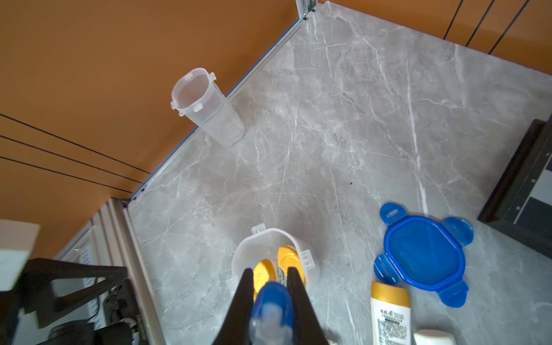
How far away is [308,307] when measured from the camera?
0.064 meters

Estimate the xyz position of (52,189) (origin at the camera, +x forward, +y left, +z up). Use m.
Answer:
(0.416, 0.468, -0.044)

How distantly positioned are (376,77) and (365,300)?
35.3 cm

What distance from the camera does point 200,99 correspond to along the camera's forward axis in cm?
30.8

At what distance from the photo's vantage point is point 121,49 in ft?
1.163

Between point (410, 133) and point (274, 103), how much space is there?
263 mm

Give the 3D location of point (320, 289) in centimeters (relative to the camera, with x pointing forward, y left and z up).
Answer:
(28.6, -7.5, -16.7)

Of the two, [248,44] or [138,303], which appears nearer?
[138,303]

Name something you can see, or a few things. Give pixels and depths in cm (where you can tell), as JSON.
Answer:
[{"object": "blue toothbrush", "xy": [270, 299], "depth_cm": 7.3}, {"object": "clear cup", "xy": [239, 260]}]

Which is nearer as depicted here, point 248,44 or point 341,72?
point 341,72

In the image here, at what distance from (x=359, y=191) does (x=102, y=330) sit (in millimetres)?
481

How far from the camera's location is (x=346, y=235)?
0.298 m

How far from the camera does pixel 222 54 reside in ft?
1.566

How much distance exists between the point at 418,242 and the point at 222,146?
1.262ft

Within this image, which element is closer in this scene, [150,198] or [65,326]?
[65,326]

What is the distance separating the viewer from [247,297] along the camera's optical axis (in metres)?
0.068

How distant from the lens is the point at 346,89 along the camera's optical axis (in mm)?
382

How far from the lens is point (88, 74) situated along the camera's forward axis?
347mm
